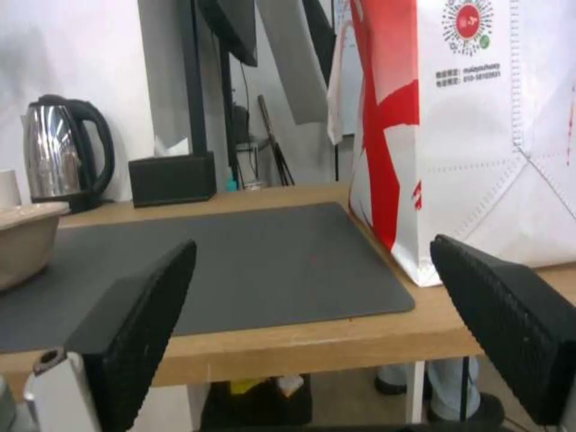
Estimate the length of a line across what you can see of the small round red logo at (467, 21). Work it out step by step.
True size ≈ 2.3 cm
Edges: (456, 17), (479, 25)
Size in pixels = √((479 − 456)² + (25 − 17)²) = 24 px
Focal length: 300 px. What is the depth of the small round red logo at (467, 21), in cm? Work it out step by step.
Distance = focal length × true size ÷ size in pixels = 300 × 2.3 ÷ 24 = 28.8 cm
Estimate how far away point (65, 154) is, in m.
0.74
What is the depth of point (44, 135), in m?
0.71
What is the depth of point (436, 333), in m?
0.27
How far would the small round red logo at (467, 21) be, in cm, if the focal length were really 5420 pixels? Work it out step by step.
Distance = focal length × true size ÷ size in pixels = 5420 × 2.3 ÷ 24 = 519.4 cm
